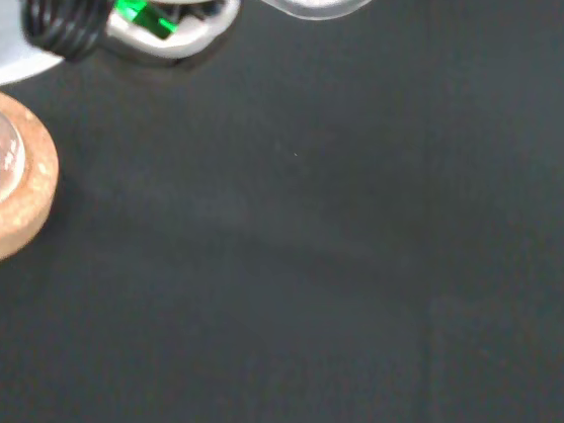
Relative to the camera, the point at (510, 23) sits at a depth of 55 centimeters.
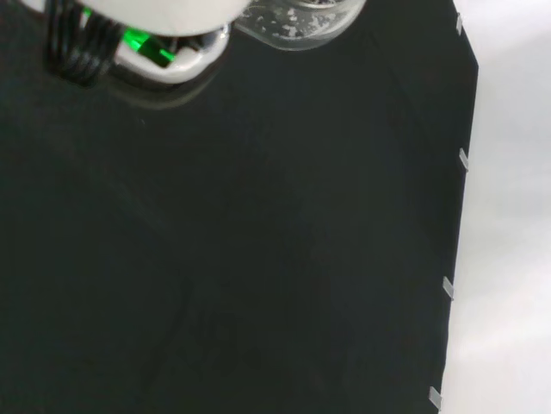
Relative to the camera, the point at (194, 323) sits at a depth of 39 centimeters.
